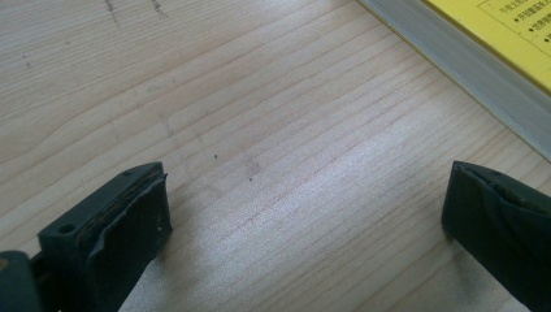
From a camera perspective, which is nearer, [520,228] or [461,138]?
[520,228]

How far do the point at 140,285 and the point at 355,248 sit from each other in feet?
0.232

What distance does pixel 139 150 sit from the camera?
4.30 inches

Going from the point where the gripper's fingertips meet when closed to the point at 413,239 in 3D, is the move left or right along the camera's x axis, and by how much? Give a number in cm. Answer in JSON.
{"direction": "right", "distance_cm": 3.7}

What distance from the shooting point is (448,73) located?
0.123 m

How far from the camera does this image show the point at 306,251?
9.4 cm

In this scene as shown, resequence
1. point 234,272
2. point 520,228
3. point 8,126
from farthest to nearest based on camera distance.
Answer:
1. point 8,126
2. point 234,272
3. point 520,228

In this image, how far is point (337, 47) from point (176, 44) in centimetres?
7.5

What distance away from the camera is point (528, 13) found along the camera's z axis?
10.8 centimetres

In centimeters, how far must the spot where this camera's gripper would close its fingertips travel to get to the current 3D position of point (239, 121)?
3.2

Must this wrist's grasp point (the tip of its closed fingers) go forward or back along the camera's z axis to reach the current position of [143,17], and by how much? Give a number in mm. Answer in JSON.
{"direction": "forward", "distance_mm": 25}

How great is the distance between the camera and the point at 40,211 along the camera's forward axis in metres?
0.100

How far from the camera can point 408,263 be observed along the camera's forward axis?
0.302 ft

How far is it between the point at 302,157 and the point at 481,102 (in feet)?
0.263

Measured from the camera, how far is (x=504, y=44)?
0.335 feet

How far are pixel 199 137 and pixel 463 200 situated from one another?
0.298ft

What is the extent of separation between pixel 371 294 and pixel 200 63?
11.3 centimetres

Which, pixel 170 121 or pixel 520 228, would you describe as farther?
pixel 170 121

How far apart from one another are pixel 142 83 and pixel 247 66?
1.82 inches

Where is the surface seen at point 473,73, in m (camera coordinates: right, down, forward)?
(0.081, -0.034, 0.114)

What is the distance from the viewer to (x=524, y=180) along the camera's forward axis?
0.338 feet

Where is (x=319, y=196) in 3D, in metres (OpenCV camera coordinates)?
(0.015, 0.015, 0.101)

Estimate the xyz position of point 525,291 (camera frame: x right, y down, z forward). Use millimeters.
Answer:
(55, 30, 62)

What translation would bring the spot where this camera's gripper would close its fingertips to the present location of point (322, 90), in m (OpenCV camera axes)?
(0.010, -0.035, 0.006)

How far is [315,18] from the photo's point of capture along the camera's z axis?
0.451ft

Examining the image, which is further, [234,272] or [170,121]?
[170,121]

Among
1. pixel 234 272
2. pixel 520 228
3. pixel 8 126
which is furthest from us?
pixel 8 126
